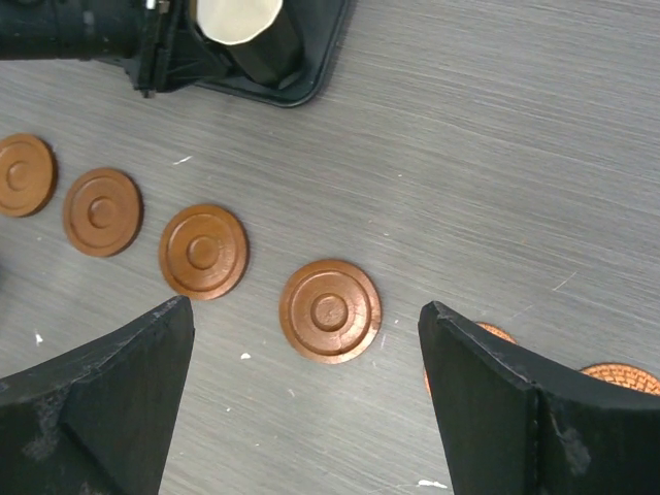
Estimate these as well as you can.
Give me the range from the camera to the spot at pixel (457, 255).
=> Roughly 460 millimeters.
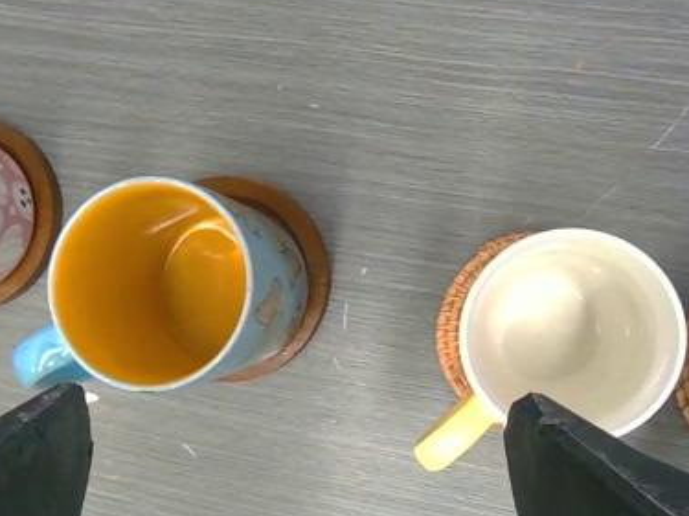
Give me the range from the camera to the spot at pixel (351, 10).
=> Roughly 425 millimeters.
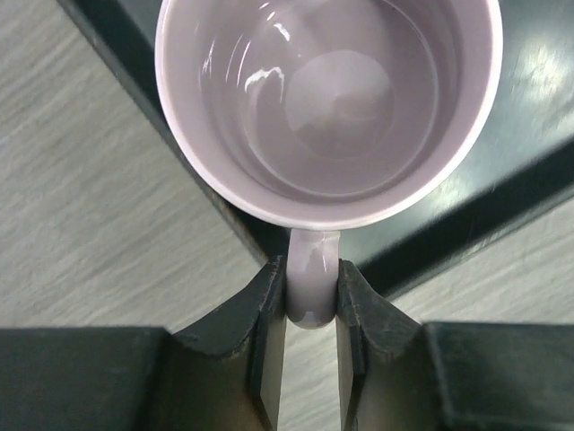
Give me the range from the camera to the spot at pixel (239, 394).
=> Roughly 69 millimeters.
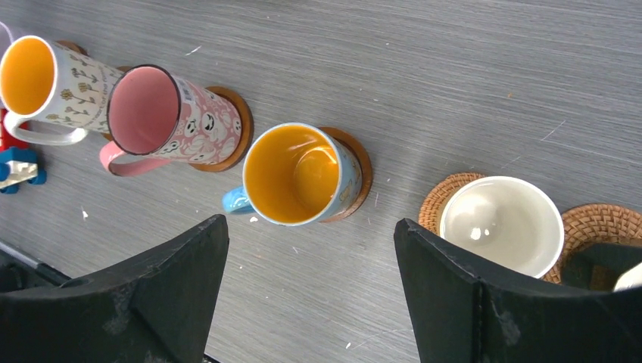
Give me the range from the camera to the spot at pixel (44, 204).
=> Roughly 510 millimeters.
